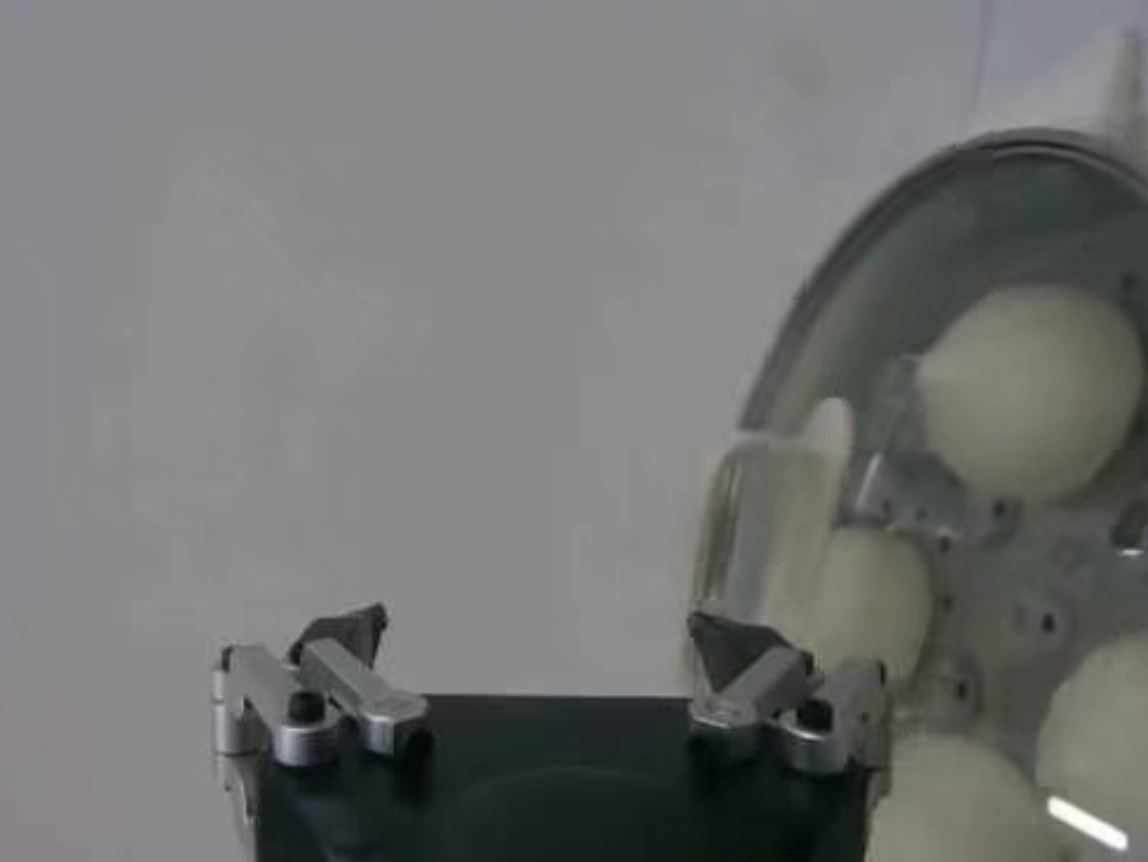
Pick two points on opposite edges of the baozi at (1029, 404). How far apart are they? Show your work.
True size ≈ 8.4 cm
Edge pixels: (1029, 286), (1029, 500)
Size in the image = 500 − 286 = 214 px
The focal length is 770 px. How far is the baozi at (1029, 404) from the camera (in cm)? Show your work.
Depth = focal length × true size ÷ size in the image = 770 × 8.4 ÷ 214 = 30.2 cm
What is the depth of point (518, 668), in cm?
59.0
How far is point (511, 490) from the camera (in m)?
0.581
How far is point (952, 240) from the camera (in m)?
0.299
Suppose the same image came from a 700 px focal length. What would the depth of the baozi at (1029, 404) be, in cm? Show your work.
Depth = focal length × true size ÷ size in the image = 700 × 8.4 ÷ 214 = 27.5 cm
